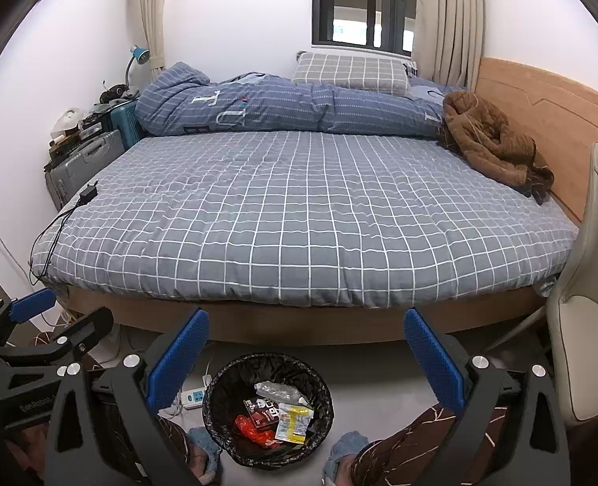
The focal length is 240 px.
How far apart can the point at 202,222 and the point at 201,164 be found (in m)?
0.359

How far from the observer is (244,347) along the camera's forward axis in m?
0.788

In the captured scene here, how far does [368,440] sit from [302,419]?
26.6cm

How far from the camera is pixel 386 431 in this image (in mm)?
546

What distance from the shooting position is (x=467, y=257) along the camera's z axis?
0.396 metres

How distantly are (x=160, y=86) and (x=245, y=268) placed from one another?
1.208 metres

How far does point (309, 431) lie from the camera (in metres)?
0.445

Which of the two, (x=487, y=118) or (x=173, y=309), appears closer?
(x=173, y=309)

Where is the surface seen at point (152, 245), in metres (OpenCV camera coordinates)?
(-0.293, 0.005, 0.421)

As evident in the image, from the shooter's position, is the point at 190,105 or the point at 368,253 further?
the point at 190,105

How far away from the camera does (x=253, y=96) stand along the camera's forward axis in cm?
93.6

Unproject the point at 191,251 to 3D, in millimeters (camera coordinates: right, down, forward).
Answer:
(-199, 16, 416)

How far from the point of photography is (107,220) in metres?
0.481

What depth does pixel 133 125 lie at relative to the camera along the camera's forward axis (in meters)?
1.010

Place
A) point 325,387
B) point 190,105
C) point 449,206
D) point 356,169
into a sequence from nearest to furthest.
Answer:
point 325,387 < point 449,206 < point 356,169 < point 190,105

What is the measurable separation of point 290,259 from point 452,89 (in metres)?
1.544

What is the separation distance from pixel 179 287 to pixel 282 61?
4.680 feet

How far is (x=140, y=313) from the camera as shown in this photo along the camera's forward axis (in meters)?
0.508

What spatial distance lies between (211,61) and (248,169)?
1.106 m

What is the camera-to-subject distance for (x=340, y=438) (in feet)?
1.797

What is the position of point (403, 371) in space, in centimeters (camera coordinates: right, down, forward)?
(35.5, 44.4, 69.4)

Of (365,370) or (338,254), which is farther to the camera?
(365,370)

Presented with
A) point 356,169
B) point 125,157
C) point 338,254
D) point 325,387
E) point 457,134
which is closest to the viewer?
point 338,254
